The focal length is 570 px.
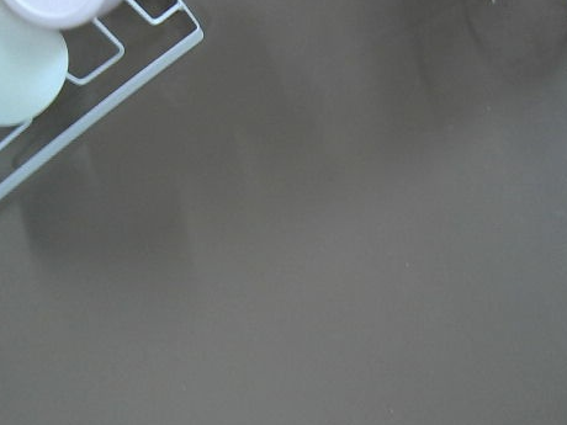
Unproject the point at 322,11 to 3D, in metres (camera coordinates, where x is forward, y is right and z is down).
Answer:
(0.450, 0.031, -0.157)

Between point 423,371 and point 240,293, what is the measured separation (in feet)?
0.476

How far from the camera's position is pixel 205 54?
45.7 centimetres

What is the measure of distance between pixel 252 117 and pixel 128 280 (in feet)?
0.508

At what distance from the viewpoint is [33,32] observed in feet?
1.129

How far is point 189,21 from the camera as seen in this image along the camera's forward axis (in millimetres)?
458

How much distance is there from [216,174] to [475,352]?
0.233 meters

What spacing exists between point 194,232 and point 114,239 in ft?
0.202

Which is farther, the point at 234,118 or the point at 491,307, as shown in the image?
the point at 234,118

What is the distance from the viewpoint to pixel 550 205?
16.16 inches

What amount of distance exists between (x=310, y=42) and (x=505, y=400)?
305 mm

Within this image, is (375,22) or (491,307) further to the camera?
(375,22)

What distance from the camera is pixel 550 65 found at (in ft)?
1.391

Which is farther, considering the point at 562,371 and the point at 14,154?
the point at 14,154

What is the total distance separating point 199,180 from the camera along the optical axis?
17.50 inches

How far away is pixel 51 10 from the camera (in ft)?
1.042

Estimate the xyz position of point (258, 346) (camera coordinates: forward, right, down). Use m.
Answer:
(0.422, -0.018, 0.099)

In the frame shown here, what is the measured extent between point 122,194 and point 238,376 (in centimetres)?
16.4

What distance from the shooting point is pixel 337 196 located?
430 millimetres

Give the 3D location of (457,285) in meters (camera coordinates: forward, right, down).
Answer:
(0.411, 0.128, 0.053)

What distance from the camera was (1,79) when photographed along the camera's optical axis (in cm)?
35.1
